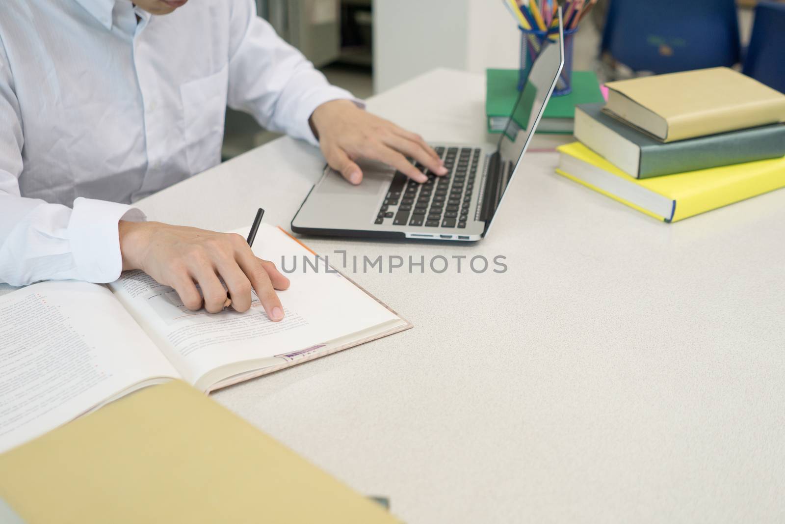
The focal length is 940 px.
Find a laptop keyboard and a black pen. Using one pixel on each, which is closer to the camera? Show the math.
Laptop keyboard: at (433, 193), depth ≈ 95.6 cm
Black pen: at (249, 243), depth ≈ 85.9 cm
Depths: 85.9 < 95.6
Closer to the camera: black pen
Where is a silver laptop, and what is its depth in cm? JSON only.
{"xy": [437, 195], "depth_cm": 95.2}
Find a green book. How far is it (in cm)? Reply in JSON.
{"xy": [554, 108], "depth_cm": 113.2}
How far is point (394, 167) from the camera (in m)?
1.017
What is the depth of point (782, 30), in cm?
151.6
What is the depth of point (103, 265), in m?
0.800
